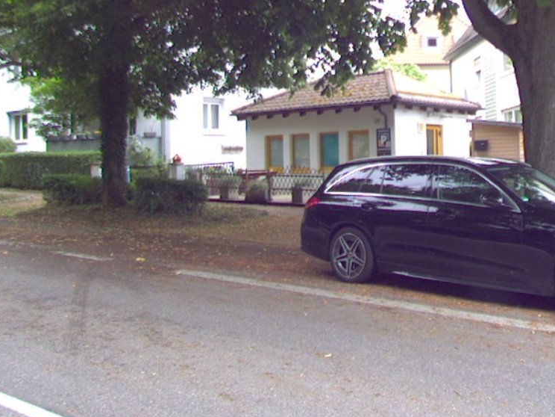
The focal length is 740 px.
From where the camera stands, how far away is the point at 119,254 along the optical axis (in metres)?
11.6

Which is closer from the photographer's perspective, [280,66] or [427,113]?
[280,66]

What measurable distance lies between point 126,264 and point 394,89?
1244 centimetres

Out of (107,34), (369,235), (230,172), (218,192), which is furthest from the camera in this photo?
(230,172)

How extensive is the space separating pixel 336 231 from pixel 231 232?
624 cm

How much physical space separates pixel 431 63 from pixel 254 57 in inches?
1259

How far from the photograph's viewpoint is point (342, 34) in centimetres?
1634

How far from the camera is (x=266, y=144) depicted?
2438 centimetres

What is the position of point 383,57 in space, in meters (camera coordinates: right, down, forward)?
(2.39, -3.30, 16.38)

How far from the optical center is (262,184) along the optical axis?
20.7 metres

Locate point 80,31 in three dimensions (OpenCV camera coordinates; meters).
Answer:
(-3.95, -3.48, 15.27)

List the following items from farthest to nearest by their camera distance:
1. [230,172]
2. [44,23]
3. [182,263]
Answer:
[230,172] > [44,23] > [182,263]

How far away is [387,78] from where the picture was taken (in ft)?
73.3

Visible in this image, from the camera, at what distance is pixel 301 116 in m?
22.8

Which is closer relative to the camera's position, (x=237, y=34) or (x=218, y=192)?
(x=237, y=34)

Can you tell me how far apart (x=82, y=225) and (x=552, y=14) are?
35.3 feet

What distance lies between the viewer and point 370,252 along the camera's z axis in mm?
8289

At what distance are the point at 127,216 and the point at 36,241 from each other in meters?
3.09

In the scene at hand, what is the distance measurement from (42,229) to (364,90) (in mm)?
10265

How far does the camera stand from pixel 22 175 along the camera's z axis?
28973 millimetres

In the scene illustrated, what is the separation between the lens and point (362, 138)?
2167cm

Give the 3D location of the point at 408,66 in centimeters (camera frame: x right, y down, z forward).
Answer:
(861, -899, 4762)

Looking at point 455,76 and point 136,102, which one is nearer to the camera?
point 136,102
